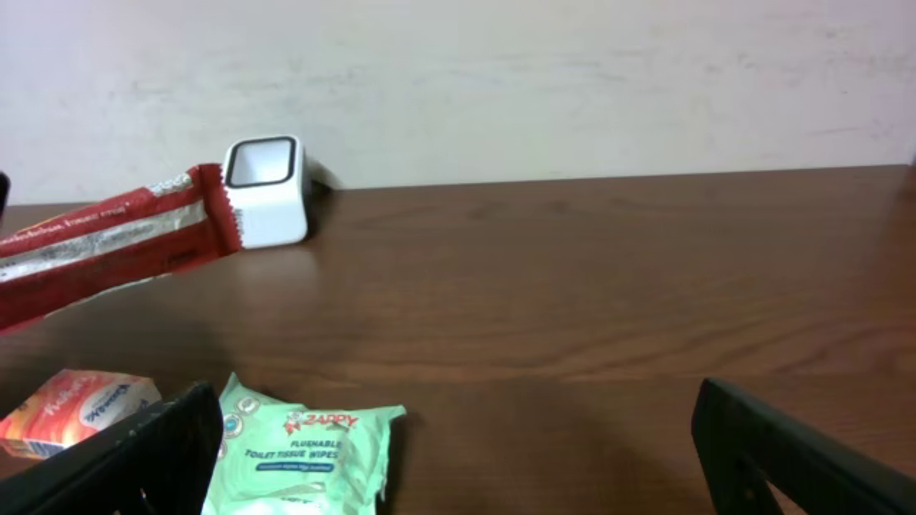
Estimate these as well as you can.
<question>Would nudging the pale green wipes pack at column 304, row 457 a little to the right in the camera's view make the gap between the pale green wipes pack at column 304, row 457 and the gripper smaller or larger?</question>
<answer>Smaller.</answer>
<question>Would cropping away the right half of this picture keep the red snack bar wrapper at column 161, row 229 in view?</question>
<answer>Yes.</answer>
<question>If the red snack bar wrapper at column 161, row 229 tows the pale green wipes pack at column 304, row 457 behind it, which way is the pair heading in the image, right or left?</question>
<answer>Left.</answer>
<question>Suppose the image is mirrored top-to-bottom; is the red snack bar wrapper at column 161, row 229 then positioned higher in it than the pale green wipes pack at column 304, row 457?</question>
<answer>No.</answer>
